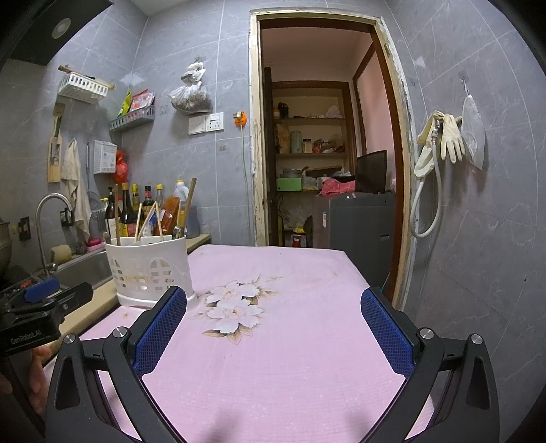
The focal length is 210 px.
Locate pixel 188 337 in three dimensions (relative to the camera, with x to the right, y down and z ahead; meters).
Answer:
(-0.117, 0.157, 0.252)

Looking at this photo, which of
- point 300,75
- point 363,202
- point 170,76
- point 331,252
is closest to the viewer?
point 331,252

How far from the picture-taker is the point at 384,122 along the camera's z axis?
1.243 metres

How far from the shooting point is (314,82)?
1.812 metres

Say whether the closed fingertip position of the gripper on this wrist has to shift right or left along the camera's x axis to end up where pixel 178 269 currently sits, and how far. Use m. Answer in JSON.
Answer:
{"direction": "left", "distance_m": 0.154}

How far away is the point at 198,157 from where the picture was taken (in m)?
0.865

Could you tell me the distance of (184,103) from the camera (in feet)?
2.408

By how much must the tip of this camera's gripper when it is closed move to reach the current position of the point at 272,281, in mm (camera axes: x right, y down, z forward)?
(3, 79, 311)

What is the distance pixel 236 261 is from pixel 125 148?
0.946 metres

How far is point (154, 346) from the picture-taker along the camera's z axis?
2.66 inches

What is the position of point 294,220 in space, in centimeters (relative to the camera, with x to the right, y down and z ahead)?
(24.5, -7.2, 219.1)

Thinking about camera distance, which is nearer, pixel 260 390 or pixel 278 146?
pixel 260 390

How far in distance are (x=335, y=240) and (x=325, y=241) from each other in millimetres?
104

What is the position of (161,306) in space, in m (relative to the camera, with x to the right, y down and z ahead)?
(-0.050, 0.037, 0.083)

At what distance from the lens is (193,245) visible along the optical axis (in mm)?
755

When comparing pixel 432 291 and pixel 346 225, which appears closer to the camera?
pixel 432 291

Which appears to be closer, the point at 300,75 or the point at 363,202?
the point at 363,202

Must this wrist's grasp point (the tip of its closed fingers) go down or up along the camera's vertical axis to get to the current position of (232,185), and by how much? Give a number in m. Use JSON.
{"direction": "up", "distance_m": 0.216}

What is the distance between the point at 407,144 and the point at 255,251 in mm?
831

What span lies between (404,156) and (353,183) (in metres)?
0.921

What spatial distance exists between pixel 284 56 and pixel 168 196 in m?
1.937

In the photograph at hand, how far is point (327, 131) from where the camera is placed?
2.025 meters

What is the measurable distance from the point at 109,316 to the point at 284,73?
2.420m

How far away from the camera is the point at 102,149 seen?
0.687 m

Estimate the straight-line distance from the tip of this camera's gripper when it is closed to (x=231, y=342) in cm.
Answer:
17.8

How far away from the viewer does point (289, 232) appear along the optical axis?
210.0 cm

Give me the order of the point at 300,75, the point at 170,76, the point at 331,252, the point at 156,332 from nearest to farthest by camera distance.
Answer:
the point at 156,332
the point at 331,252
the point at 170,76
the point at 300,75
